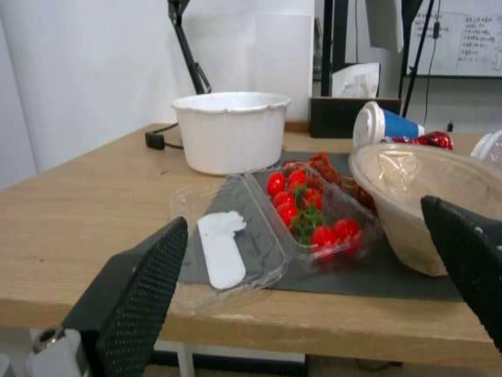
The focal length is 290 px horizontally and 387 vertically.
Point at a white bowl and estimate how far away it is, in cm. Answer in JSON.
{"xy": [231, 131], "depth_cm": 46.8}
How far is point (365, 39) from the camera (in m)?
2.600
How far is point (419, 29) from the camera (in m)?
2.418
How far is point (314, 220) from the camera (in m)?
0.325
